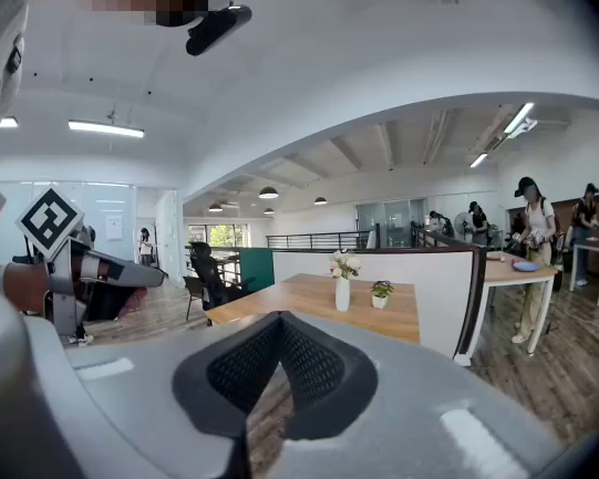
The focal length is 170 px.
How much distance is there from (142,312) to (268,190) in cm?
354.5

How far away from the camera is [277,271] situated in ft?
5.920

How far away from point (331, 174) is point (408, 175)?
8.673 ft

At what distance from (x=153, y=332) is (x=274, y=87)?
137.85 inches

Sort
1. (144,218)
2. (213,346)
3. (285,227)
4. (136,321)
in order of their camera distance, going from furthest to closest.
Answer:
1. (285,227)
2. (144,218)
3. (136,321)
4. (213,346)

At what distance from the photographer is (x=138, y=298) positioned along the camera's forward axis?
0.518ft

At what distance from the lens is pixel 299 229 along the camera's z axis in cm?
708.6

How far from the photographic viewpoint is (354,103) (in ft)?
4.029

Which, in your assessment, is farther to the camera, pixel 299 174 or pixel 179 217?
pixel 299 174

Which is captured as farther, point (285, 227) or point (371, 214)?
point (285, 227)

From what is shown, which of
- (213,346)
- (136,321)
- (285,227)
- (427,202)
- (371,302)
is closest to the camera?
(213,346)

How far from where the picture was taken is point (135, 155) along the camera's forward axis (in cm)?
216.7

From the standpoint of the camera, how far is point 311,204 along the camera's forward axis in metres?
6.676

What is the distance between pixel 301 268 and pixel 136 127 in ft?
9.926

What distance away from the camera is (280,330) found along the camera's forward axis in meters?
0.099

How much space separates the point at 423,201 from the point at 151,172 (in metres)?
7.505

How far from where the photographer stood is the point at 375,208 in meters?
5.702

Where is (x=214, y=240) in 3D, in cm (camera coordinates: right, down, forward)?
(-306.1, 6.0, 556.3)

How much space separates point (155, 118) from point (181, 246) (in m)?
2.724

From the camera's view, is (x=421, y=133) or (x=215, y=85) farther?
(x=421, y=133)

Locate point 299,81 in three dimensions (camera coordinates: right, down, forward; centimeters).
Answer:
(5.0, -182.0, 148.4)

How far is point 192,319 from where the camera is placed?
1974 mm

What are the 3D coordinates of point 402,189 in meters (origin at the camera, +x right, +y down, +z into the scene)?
(3.494, -1.626, 5.135)
